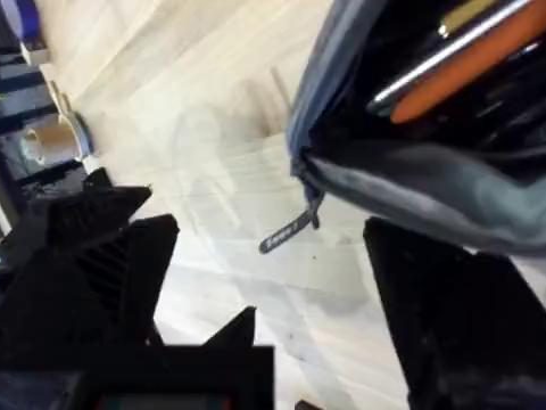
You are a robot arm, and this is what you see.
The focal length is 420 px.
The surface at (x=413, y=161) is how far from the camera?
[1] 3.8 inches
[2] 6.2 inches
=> 2
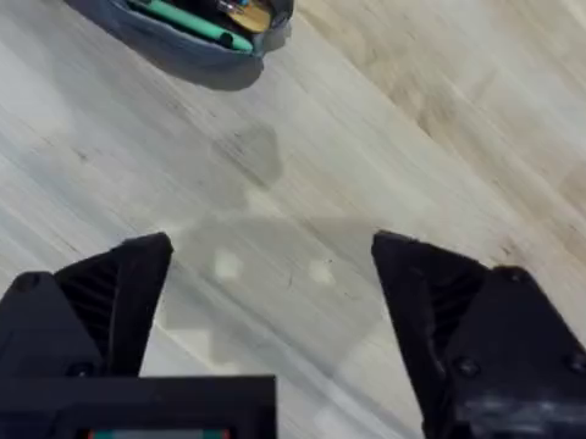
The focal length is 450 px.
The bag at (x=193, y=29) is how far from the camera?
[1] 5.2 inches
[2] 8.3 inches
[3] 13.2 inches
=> 3
